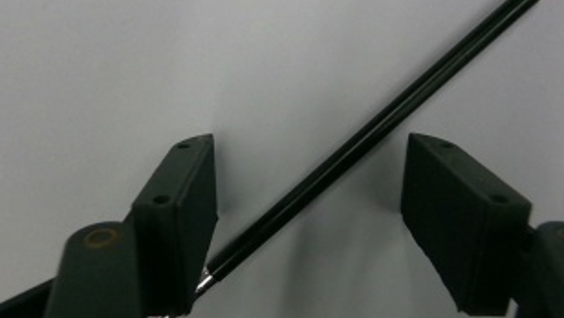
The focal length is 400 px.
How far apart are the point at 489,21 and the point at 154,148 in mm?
100

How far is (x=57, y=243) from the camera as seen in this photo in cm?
11.9

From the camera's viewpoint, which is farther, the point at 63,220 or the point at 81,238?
the point at 63,220

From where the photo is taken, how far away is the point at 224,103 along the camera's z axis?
0.113 metres

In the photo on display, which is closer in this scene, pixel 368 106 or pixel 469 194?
pixel 469 194

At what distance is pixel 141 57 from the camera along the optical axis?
0.368 ft

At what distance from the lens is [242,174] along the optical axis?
0.376ft

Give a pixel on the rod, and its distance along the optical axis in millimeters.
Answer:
[376, 128], 110 millimeters

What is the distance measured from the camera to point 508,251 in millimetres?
67

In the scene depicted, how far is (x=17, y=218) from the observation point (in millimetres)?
118

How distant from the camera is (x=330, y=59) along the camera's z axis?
0.363 feet

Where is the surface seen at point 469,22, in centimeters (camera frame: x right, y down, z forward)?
(5.2, -3.8, 10.8)

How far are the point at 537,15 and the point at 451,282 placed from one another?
8.0cm

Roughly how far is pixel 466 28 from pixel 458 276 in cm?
7.0

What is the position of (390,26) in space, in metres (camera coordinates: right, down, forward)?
(0.030, -0.037, 0.109)

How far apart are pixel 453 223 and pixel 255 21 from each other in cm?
7.4

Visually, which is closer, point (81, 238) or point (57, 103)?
point (81, 238)

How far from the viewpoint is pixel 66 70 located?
0.113m
